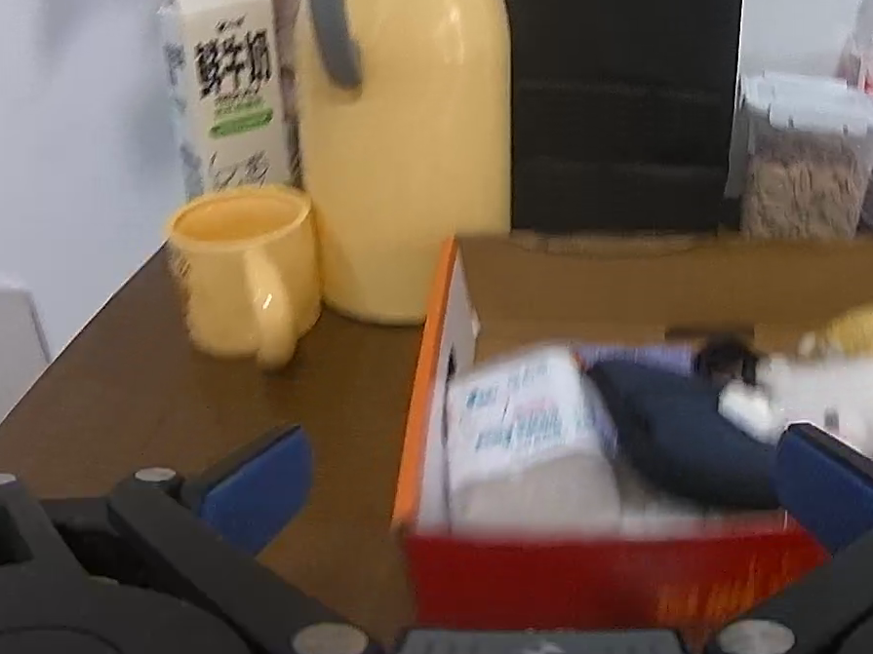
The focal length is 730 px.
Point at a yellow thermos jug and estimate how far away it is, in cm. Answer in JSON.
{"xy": [401, 46], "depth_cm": 39.7}
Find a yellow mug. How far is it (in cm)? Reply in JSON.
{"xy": [244, 248], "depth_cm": 39.4}
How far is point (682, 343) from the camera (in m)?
0.450
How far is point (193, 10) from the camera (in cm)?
45.4
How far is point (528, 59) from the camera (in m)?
0.550
